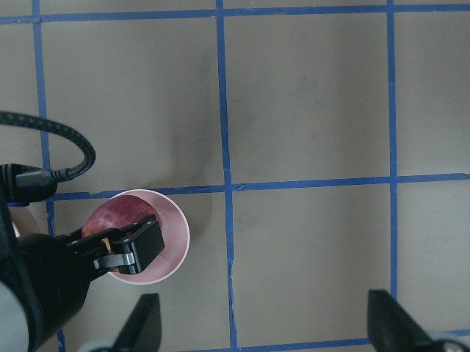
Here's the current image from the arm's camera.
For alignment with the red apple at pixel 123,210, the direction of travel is left.
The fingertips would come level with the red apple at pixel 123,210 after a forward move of two hundred three millimetres.
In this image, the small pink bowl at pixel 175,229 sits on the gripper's left.
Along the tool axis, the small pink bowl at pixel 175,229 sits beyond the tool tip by two hundred ninety-six millimetres.
